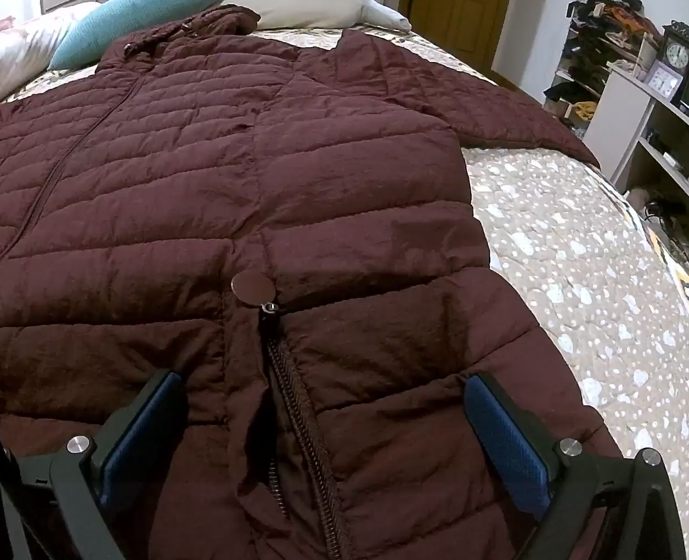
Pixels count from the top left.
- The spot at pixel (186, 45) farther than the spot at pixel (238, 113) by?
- ~9.2 centimetres
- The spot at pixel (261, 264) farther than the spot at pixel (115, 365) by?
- ~2.8 centimetres
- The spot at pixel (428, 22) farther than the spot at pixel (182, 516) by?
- ~198.2 centimetres
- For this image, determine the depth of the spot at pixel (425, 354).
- ~10.7 centimetres
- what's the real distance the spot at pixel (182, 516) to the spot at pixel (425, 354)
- ~9.3 centimetres
